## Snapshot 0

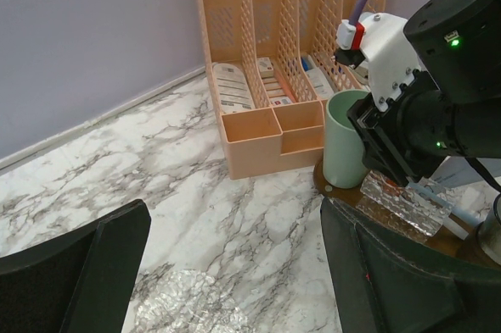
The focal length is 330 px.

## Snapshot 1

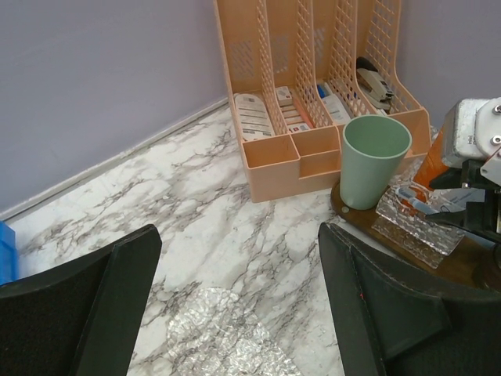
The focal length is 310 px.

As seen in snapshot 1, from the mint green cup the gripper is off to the left.
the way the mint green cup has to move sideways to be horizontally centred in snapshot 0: left.
